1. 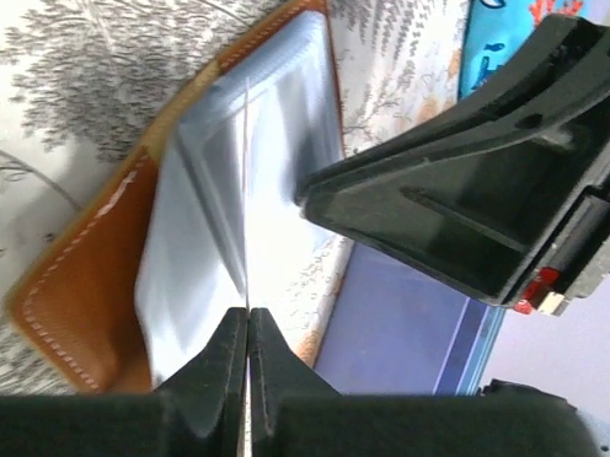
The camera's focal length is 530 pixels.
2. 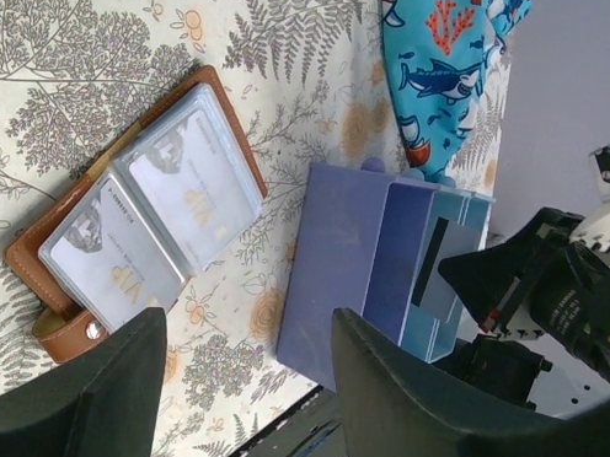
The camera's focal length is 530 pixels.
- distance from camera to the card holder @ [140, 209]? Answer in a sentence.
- The card holder @ [140, 209] has a depth from the camera of 285 millimetres.
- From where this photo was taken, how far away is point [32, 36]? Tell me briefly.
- Point [32, 36] has a depth from the camera of 228 millimetres.
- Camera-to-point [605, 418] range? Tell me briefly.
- From the lens, point [605, 418] is about 41 millimetres away.
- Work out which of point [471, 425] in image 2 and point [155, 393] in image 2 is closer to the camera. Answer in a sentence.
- Depth-wise, of point [471, 425] in image 2 and point [155, 393] in image 2, the nearer is point [471, 425] in image 2.
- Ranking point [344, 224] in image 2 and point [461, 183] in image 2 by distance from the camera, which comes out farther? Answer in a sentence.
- Ranking point [344, 224] in image 2 and point [461, 183] in image 2 by depth, the farther comes out as point [461, 183] in image 2.
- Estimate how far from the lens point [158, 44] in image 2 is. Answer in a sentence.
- The photo places point [158, 44] in image 2 at a depth of 282 millimetres.
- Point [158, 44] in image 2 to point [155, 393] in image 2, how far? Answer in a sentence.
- Measured point to point, point [158, 44] in image 2 and point [155, 393] in image 2 are 213 millimetres apart.
